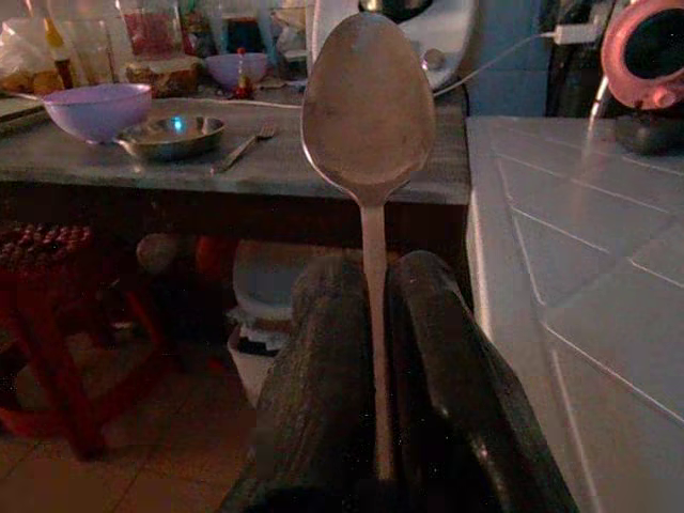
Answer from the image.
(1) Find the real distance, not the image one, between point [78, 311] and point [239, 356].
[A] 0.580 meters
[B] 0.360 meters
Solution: B
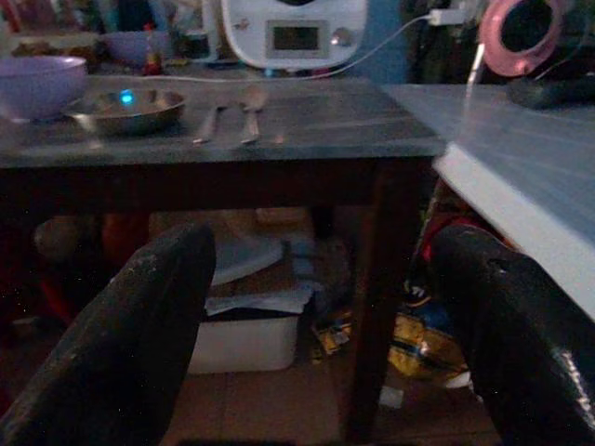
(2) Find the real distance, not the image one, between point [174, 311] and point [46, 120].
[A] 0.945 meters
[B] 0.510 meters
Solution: B
